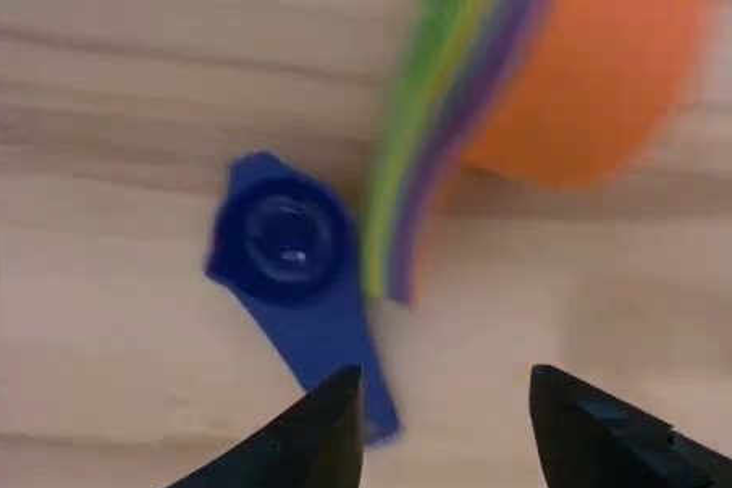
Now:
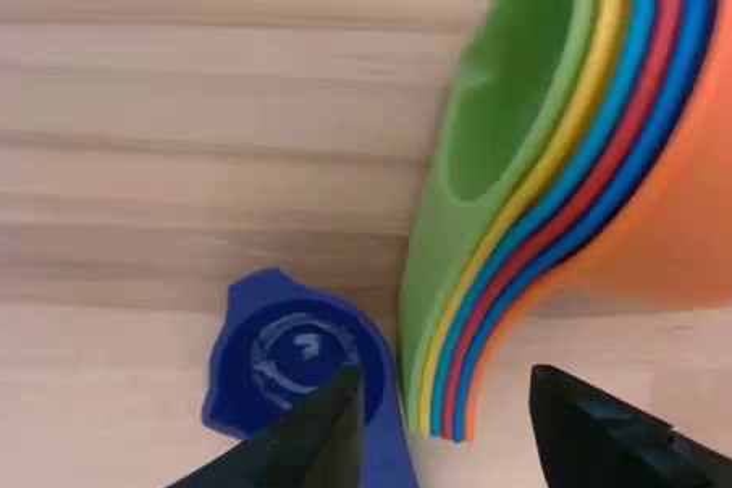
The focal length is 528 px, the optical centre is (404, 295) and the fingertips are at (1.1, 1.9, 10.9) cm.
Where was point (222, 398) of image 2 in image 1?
[221, 257]
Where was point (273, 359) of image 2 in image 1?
[261, 219]
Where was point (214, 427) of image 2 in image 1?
[214, 278]
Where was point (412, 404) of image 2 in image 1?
[368, 270]
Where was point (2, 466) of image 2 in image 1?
[43, 310]
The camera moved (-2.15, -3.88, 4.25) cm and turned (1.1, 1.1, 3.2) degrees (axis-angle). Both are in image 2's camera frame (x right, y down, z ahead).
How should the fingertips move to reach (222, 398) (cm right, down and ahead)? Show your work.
In image 1: (221, 257)
Lens distortion: small
Without the rotation = (221, 257) rotated by (-1.1, -1.1, -3.2) degrees = (208, 278)
Parallax in y = 278 − 398 = -120 px
Pixels from centre = 278 − 295 = -17 px
Depth = (focal length × move down − pixels from centre × move ahead) / parallax = (528 × (-3.88) − (-17) × 4.25) / (-120) = (-2048.64 − (-72.25)) / (-120) = -1976.39 / (-120) = 16.5 cm
Right of the camera = (x − centre x) × depth / focal length = (222 − 404) × 16.5 / 528 = -5.7 cm
Down from the camera = (y − centre y) × depth / focal length = (398 − 295) × 16.5 / 528 = 3.2 cm
Offset = (right, down, depth) − fingertips = (-5.7, 3.2, 16.5) − (1.1, 1.9, 10.9) = (-6.8, 1.3, 5.6) cm
Would the fingertips close on that exact spot? no
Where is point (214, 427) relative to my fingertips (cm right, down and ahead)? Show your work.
In image 1: (214, 278)
Lens distortion: small
Without the rotation = (214, 278) rotated by (-1.1, -1.1, -3.2) degrees = (202, 299)
Parallax in y = 299 − 427 = -128 px
Pixels from centre = 299 − 295 = 4 px
Depth = (focal length × move down − pixels from centre × move ahead) / parallax = (528 × (-3.88) − 4 × 4.25) / (-128) = (-2048.64 − 17) / (-128) = -2065.64 / (-128) = 16.1 cm
Right of the camera = (x − centre x) × depth / focal length = (214 − 404) × 16.1 / 528 = -5.8 cm
Down from the camera = (y − centre y) × depth / focal length = (427 − 295) × 16.1 / 528 = 4.0 cm
Offset = (right, down, depth) − fingertips = (-5.8, 4.0, 16.1) − (1.1, 1.9, 10.9) = (-6.9, 2.1, 5.2) cm
Would the fingertips close on that exact spot? no
